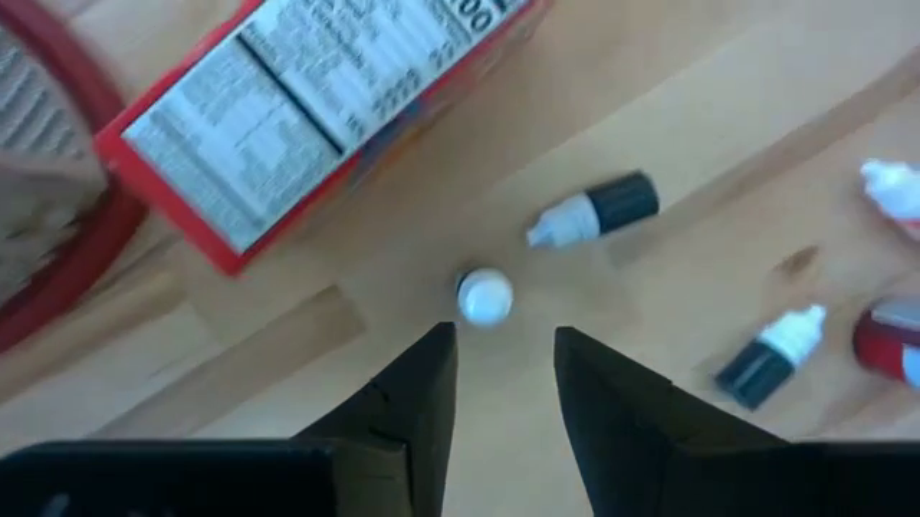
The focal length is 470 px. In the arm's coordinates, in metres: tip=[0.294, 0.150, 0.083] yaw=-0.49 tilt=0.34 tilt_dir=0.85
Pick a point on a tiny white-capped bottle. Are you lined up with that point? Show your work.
Tiny white-capped bottle: pixel (483, 296)
Where the gripper would land: (484, 318)
Gap right in the image ≈ 0.000 m
Gap up in the image ≈ 0.007 m
Image right, in the arm's axes = (cos(yaw), sin(yaw)) = (cos(-0.49), sin(-0.49)) = (0.882, -0.471)
Image up, in the arm's axes = (-sin(yaw), cos(yaw)) = (0.471, 0.882)
Move = gap right × image right + gap up × image up = 0.000 × (0.882, -0.471) + 0.007 × (0.471, 0.882) = (0.003, 0.006) m
Goal = tip + move = (0.294, 0.150) + (0.003, 0.006) = (0.297, 0.156) m
Length of the move = √(0.003² + 0.006²) = 0.007 m
Lined up (within 0.02 m)? 0.007 < 0.02, so yes
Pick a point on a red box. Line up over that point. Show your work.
Red box: pixel (324, 99)
Where the gripper would land: (484, 318)
Gap right in the image ≈ -0.042 m
Gap up in the image ≈ 0.055 m
Image right, in the arm's axes = (cos(yaw), sin(yaw)) = (cos(-0.49), sin(-0.49)) = (0.882, -0.471)
Image up, in the arm's axes = (-sin(yaw), cos(yaw)) = (0.471, 0.882)
Move = gap right × image right + gap up × image up = -0.042 × (0.882, -0.471) + 0.055 × (0.471, 0.882) = (-0.011, 0.068) m
Goal = tip + move = (0.294, 0.150) + (-0.011, 0.068) = (0.283, 0.218) m
Length of the move = √((-0.011)² + 0.068²) = 0.069 m
Lined up before the move (within 0.02 m)? 0.069 ≥ 0.02, so no
